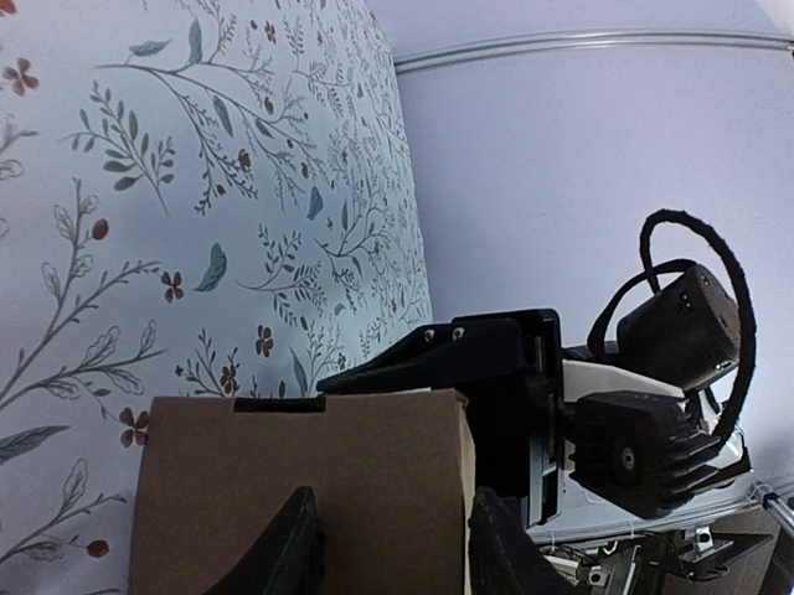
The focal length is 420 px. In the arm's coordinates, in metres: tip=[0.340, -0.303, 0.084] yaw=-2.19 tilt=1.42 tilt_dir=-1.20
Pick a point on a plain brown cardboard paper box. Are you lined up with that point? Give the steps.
Plain brown cardboard paper box: pixel (385, 459)
Where the gripper would land if it went straight down: (394, 509)
Error right in the image ≈ -0.001 m
Error up in the image ≈ 0.013 m
Image right, in the arm's axes = (cos(yaw), sin(yaw)) = (cos(-2.19), sin(-2.19)) = (-0.580, -0.814)
Image up, in the arm's axes = (-sin(yaw), cos(yaw)) = (0.814, -0.580)
Move = error right · image right + error up · image up = -0.001 · (-0.580, -0.814) + 0.013 · (0.814, -0.580) = (0.011, -0.007) m
New position = tip + move = (0.340, -0.303) + (0.011, -0.007) = (0.351, -0.310) m
Length of the move = √(0.011² + (-0.007)²) = 0.013 m
Lined up (within 0.02 m)? 0.013 < 0.02, so yes
